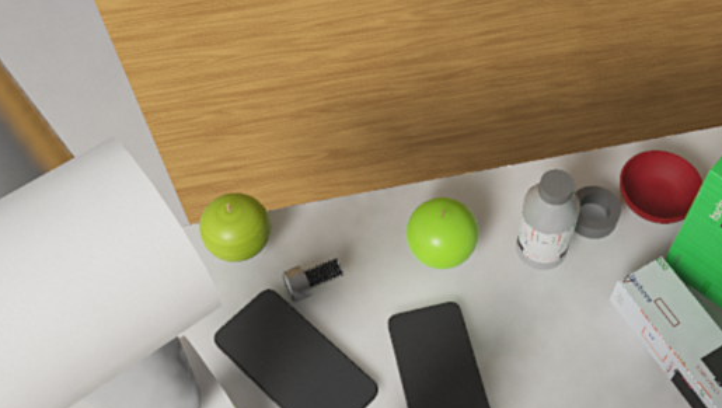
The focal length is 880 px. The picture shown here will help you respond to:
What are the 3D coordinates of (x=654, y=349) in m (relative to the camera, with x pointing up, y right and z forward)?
(-0.132, 0.265, 0.786)

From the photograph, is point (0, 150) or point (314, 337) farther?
point (314, 337)

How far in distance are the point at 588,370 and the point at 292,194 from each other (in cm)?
80.3

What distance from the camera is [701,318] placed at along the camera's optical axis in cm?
76.8

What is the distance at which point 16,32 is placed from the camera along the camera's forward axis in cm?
204.4

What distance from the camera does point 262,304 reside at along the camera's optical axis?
83.6cm

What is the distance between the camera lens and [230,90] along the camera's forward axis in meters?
1.258

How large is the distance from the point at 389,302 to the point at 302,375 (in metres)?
0.106

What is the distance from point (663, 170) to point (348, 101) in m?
0.562

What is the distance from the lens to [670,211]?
2.852 feet

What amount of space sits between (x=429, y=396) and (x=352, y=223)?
19.5cm

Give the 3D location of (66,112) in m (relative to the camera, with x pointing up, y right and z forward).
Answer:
(0.192, -0.616, 1.917)

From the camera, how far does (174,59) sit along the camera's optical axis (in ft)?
3.894

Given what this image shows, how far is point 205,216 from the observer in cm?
83.7

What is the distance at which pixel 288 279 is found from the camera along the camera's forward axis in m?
0.823
